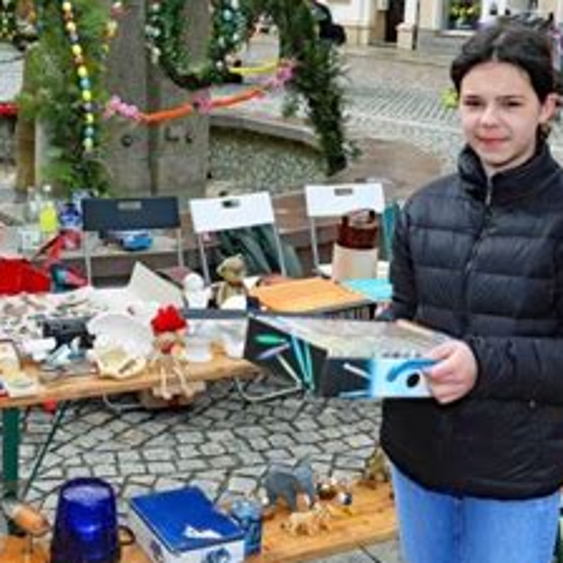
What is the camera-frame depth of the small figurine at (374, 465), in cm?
382.2
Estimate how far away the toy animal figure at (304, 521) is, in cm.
345.9
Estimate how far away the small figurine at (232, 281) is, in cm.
457.4
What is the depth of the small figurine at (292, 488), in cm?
358.0
